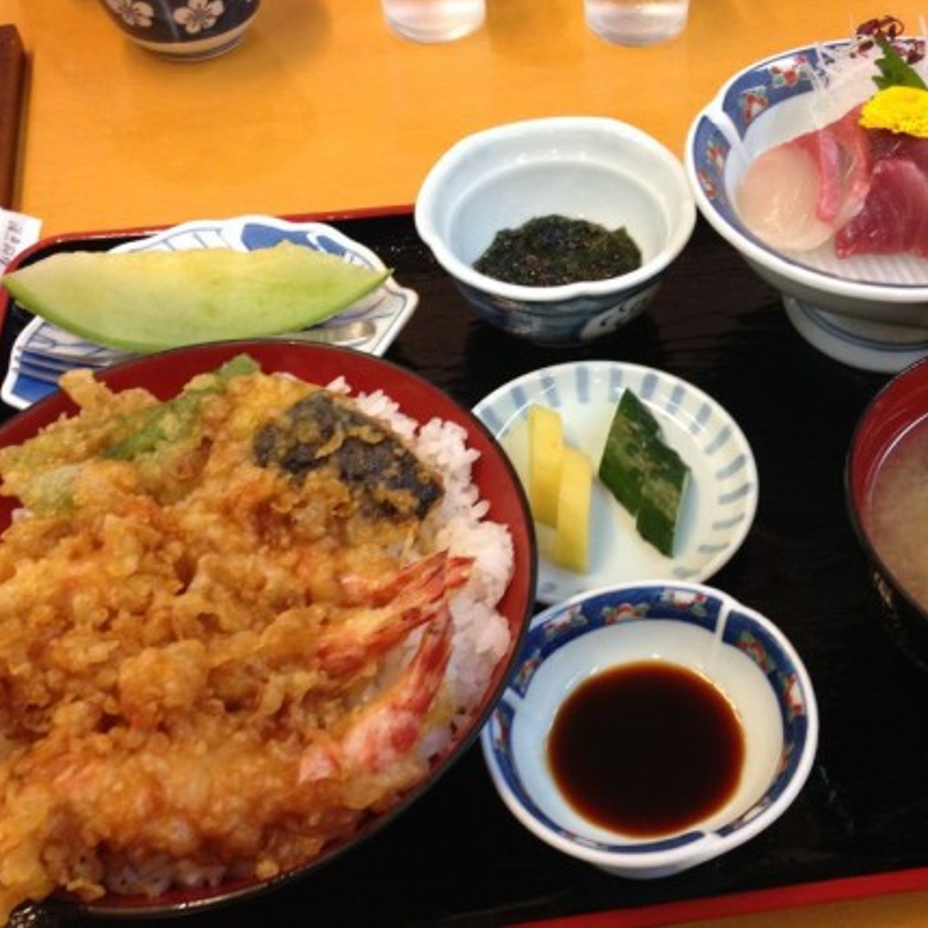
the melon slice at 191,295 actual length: 130 millimetres
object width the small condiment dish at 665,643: 96 millimetres
